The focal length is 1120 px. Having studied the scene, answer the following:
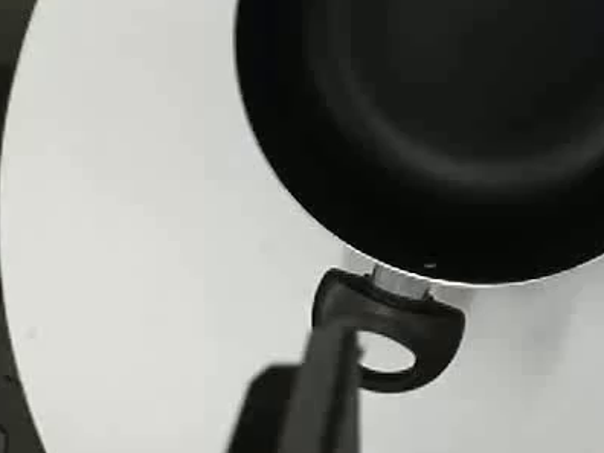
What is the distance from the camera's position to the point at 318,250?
0.74m

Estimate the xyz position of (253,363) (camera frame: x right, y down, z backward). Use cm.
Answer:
(-3.1, 9.5, -77.8)

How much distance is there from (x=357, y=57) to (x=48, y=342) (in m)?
0.31

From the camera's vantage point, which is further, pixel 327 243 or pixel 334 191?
pixel 327 243

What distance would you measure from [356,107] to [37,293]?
272 millimetres

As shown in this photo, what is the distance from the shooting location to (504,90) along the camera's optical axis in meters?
0.66

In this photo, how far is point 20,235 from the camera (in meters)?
0.79

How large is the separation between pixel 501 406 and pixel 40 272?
326mm

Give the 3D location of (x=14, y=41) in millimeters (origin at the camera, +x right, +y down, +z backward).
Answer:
(-273, -178, -1134)

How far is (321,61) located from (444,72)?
0.07 metres

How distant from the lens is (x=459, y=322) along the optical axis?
625 millimetres

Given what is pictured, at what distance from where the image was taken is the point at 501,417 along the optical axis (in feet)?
2.44

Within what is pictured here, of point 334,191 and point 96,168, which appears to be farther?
point 96,168

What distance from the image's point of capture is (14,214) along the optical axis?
0.78 m

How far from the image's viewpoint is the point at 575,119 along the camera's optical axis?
65.1 cm

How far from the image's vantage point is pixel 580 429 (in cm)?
73.5

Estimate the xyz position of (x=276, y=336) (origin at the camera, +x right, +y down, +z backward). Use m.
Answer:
(-0.016, 0.075, -0.766)

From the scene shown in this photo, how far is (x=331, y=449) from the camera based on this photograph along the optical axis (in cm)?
12.7

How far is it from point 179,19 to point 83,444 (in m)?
0.33

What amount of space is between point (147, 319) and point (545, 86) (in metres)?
0.32
